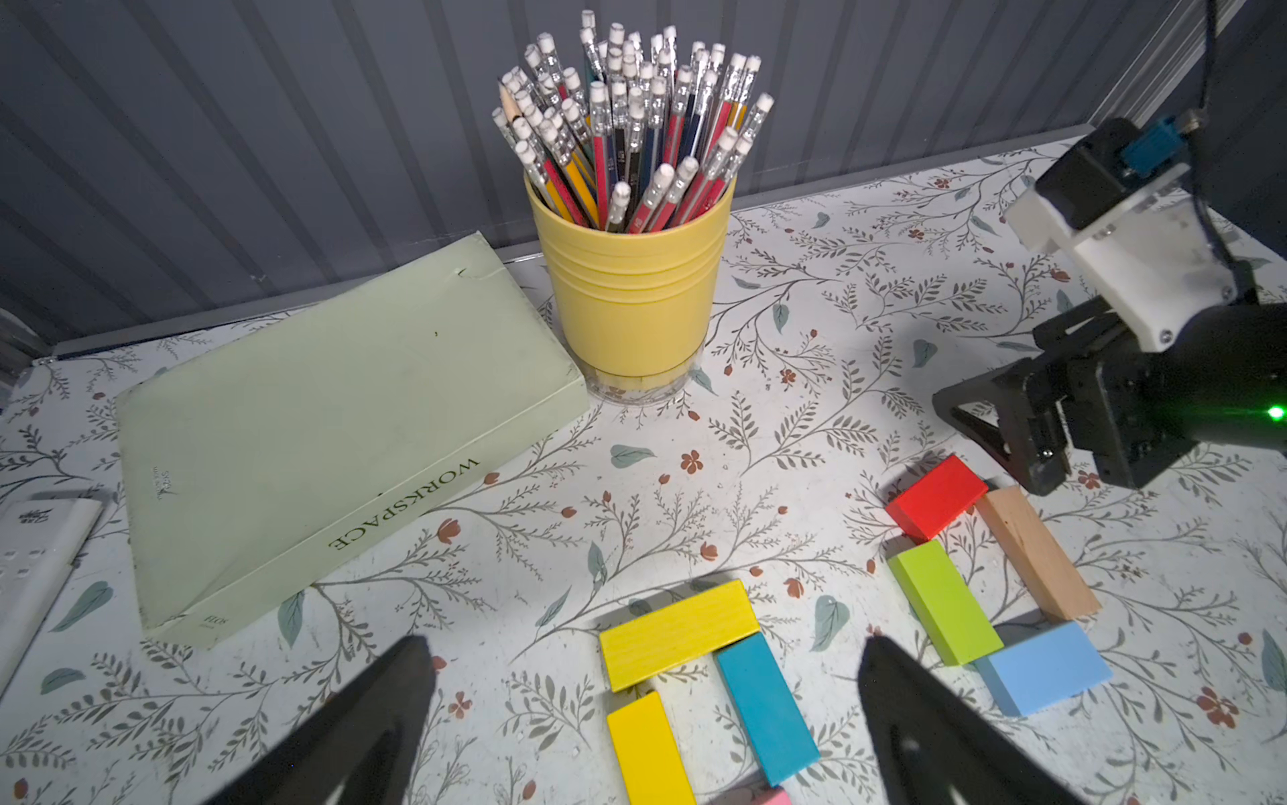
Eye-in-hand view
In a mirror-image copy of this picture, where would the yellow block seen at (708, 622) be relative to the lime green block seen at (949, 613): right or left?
right
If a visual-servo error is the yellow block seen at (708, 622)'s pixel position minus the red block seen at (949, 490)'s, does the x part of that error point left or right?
left
